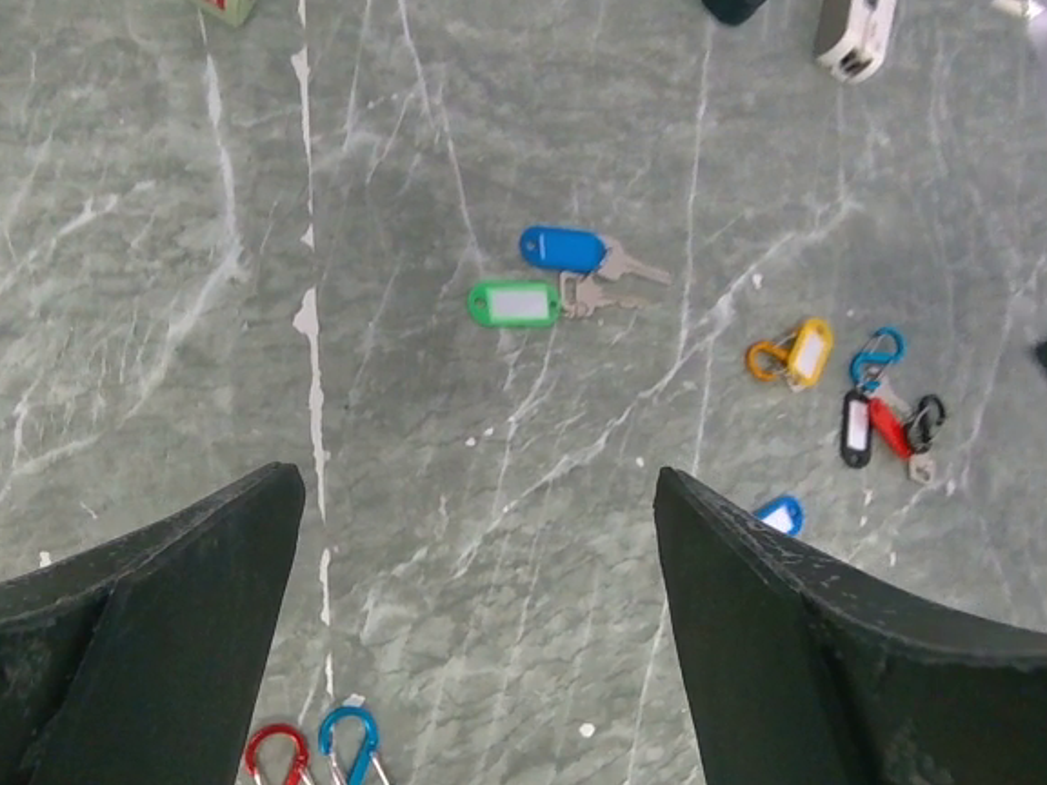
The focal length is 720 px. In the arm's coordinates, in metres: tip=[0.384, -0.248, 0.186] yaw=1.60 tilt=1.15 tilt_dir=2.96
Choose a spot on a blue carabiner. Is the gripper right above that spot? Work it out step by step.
Blue carabiner: pixel (351, 784)
Going straight down, the gripper lands at: (338, 526)
Error right in the picture ≈ 0.011 m
Error up in the picture ≈ -0.102 m
Picture right, in the arm's axes = (cos(yaw), sin(yaw)) = (cos(1.60), sin(1.60)) = (-0.029, 1.000)
Picture up, in the arm's axes = (-sin(yaw), cos(yaw)) = (-1.000, -0.029)
Move = error right × picture right + error up × picture up = 0.011 × (-0.029, 1.000) + (-0.102) × (-1.000, -0.029) = (0.102, 0.014) m
New position = tip + move = (0.384, -0.248) + (0.102, 0.014) = (0.486, -0.234) m
Length of the move = √(0.102² + 0.014²) = 0.103 m
Lined up (within 0.02 m)? 0.103 ≥ 0.02, so no
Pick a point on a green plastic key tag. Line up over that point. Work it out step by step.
Green plastic key tag: pixel (497, 302)
Going straight down, the gripper lands at: (338, 526)
Error right in the picture ≈ 0.069 m
Error up in the picture ≈ 0.109 m
Picture right, in the arm's axes = (cos(yaw), sin(yaw)) = (cos(1.60), sin(1.60)) = (-0.029, 1.000)
Picture up, in the arm's axes = (-sin(yaw), cos(yaw)) = (-1.000, -0.029)
Move = error right × picture right + error up × picture up = 0.069 × (-0.029, 1.000) + 0.109 × (-1.000, -0.029) = (-0.111, 0.066) m
New position = tip + move = (0.384, -0.248) + (-0.111, 0.066) = (0.273, -0.182) m
Length of the move = √((-0.111)² + 0.066²) = 0.129 m
Lined up to begin with (within 0.02 m)? 0.129 ≥ 0.02, so no
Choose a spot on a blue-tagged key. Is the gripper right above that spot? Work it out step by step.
Blue-tagged key: pixel (553, 248)
Going straight down, the gripper lands at: (338, 526)
Error right in the picture ≈ 0.097 m
Error up in the picture ≈ 0.140 m
Picture right, in the arm's axes = (cos(yaw), sin(yaw)) = (cos(1.60), sin(1.60)) = (-0.029, 1.000)
Picture up, in the arm's axes = (-sin(yaw), cos(yaw)) = (-1.000, -0.029)
Move = error right × picture right + error up × picture up = 0.097 × (-0.029, 1.000) + 0.140 × (-1.000, -0.029) = (-0.143, 0.093) m
New position = tip + move = (0.384, -0.248) + (-0.143, 0.093) = (0.241, -0.155) m
Length of the move = √((-0.143)² + 0.093²) = 0.171 m
Lined up (within 0.02 m)? 0.171 ≥ 0.02, so no
